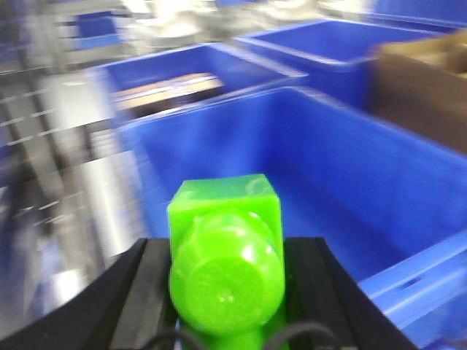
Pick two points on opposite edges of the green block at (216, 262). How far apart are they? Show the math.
Real span: about 2.9 cm
Opposite edges: (172, 263), (284, 261)
Span in pixels = sqrt((284 - 172)^2 + (263 - 261)^2) = 112 px
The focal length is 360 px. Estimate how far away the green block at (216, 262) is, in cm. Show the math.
Distance from the camera = focal length * real span / span in pixels = 360 * 2.9 / 112 = 9.3 cm
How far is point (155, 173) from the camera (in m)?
0.611
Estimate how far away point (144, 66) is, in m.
1.010
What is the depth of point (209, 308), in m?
0.090
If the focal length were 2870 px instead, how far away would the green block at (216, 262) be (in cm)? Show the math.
Distance from the camera = focal length * real span / span in pixels = 2870 * 2.9 / 112 = 74.3 cm
